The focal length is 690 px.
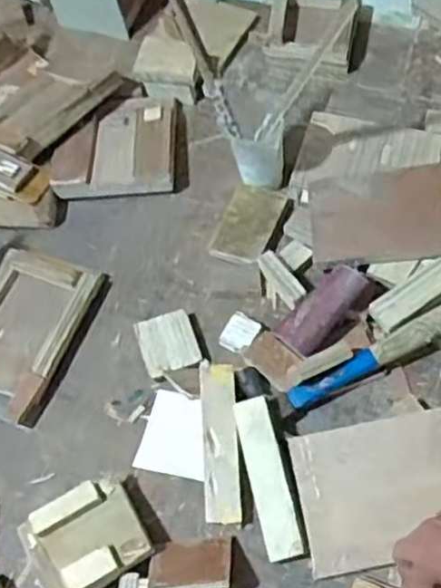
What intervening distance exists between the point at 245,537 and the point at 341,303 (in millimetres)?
246

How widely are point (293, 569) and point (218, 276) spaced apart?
0.324 metres

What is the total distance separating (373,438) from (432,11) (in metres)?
0.581

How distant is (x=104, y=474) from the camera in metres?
0.689

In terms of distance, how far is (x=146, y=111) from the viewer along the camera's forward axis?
0.884m

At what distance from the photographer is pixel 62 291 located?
786 mm

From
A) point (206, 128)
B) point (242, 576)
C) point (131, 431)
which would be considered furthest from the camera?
point (206, 128)

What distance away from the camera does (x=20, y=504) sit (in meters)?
0.696

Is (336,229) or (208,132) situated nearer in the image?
(336,229)

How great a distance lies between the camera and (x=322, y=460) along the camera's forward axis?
24.36 inches

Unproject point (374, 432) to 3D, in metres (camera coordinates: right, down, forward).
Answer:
(0.143, 0.129, 0.623)

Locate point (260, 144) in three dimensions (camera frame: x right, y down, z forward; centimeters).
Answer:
(4.7, -15.2, 77.5)

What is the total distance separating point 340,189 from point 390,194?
5.4 cm

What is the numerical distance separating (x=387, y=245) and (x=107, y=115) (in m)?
0.375

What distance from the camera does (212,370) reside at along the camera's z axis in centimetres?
69.0

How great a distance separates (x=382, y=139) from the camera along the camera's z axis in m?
0.818

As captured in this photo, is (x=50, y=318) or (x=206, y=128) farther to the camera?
(x=206, y=128)

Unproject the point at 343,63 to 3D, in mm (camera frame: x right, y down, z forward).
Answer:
(153, -271, 890)

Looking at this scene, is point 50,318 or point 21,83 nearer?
point 50,318

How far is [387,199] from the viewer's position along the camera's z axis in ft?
2.487

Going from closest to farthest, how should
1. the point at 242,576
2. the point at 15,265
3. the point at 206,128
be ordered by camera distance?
the point at 242,576, the point at 15,265, the point at 206,128

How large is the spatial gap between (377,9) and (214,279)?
0.445m

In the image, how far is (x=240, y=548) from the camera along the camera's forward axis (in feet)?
2.071
